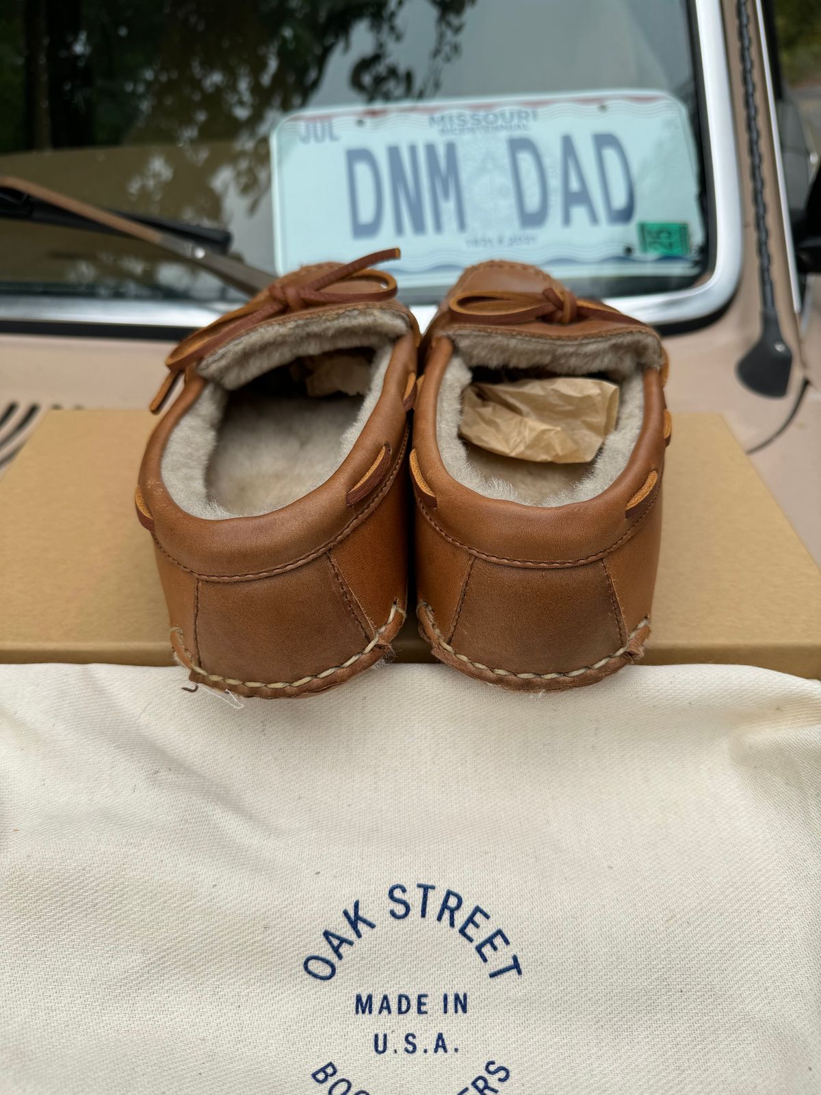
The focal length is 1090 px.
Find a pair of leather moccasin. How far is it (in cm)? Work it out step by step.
Location: (337, 488)
Edge pixels: (136, 497), (657, 484)
Size in the image = sqrt((657 - 136)**2 + (497 - 484)**2) = 521 px
Physical size ~ 22.5 cm
Depth = focal length * physical size / size in the image = 1090 * 22.5 / 521 = 47.1 cm
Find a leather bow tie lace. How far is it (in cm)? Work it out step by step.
Location: (282, 302)
Edge pixels: (167, 357), (399, 256)
Size in the image = sqrt((399 - 167)**2 + (357 - 256)**2) = 253 px
Physical size ~ 12.6 cm
Depth = focal length * physical size / size in the image = 1090 * 12.6 / 253 = 54.3 cm
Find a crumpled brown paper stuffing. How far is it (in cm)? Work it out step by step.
Location: (541, 417)
Edge pixels: (462, 419), (616, 416)
Size in the image = sqrt((616 - 462)**2 + (419 - 416)**2) = 154 px
Physical size ~ 7.5 cm
Depth = focal length * physical size / size in the image = 1090 * 7.5 / 154 = 53.1 cm
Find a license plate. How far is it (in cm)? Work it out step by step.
Location: (490, 183)
Edge pixels: (274, 186), (698, 183)
Size in the image = sqrt((698 - 274)**2 + (186 - 183)**2) = 424 px
Physical size ~ 26.7 cm
Depth = focal length * physical size / size in the image = 1090 * 26.7 / 424 = 68.6 cm
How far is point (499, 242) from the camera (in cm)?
68.2
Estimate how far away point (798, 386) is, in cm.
65.8
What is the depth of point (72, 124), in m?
0.725
